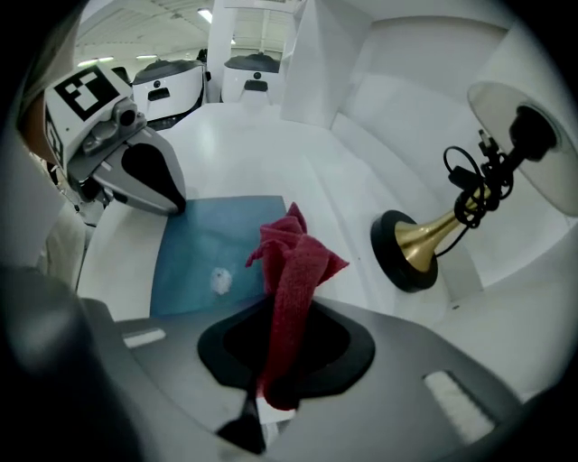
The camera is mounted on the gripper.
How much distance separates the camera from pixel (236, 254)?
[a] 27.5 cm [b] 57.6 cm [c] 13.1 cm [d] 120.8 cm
c
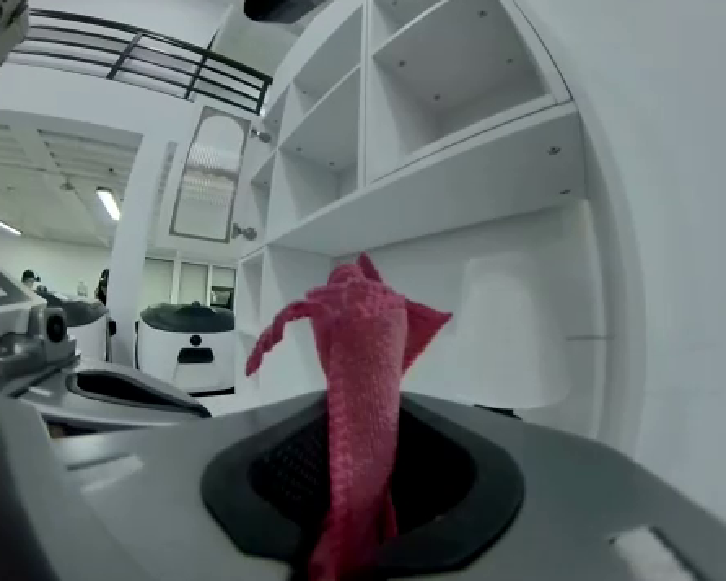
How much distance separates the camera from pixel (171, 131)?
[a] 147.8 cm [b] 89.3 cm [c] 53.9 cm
a
